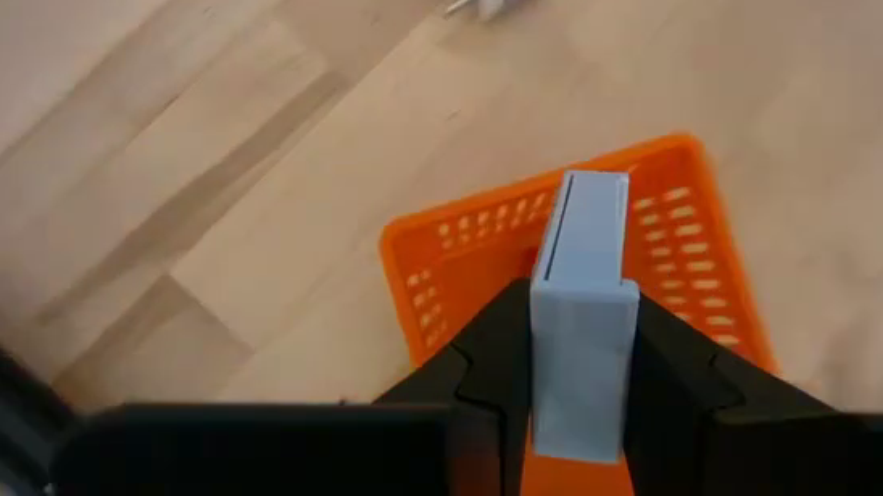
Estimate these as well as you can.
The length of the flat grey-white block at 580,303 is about 57 millimeters.
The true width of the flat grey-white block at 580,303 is 16 millimeters.
